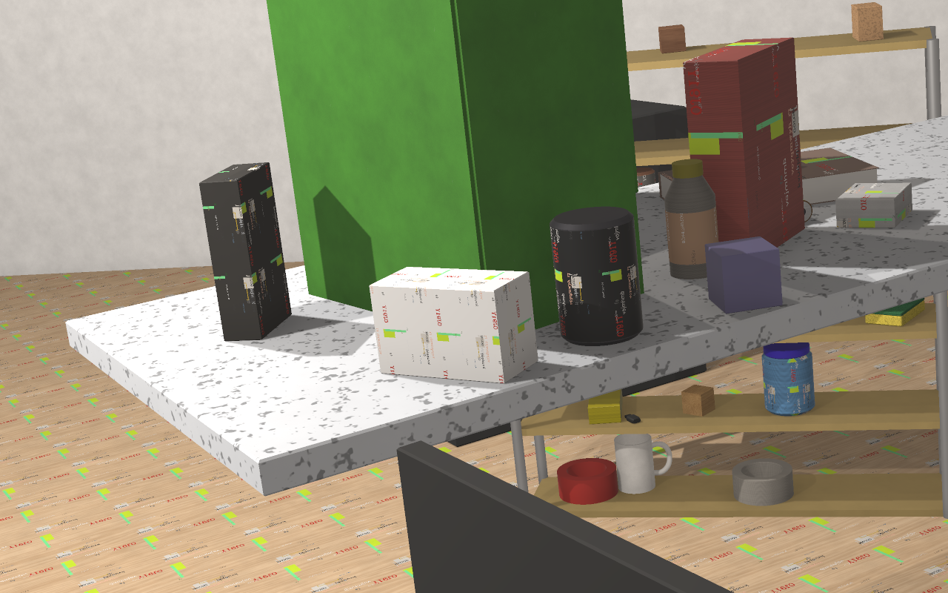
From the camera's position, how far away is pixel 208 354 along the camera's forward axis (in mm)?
1484

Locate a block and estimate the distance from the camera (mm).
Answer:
(743,274), 1416 mm

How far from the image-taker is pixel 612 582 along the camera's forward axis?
60.3 centimetres

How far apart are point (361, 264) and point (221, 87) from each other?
3.596 metres

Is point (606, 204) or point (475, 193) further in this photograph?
point (606, 204)

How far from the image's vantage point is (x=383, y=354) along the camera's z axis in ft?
4.459

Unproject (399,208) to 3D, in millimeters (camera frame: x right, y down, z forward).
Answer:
(-70, -83, 1480)

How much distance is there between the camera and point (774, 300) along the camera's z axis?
142.7 centimetres

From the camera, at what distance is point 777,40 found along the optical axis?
1630mm

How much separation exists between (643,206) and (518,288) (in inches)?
23.84

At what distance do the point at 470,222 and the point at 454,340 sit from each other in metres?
0.129

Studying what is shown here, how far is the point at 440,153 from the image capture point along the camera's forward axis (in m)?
1.404

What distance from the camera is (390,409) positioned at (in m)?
1.272

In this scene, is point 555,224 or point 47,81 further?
point 47,81

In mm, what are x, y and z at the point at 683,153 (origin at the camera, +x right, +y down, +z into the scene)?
(360, -245, 2685)

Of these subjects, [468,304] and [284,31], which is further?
[284,31]

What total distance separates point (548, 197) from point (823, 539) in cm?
146.6

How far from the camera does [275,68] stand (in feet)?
16.302
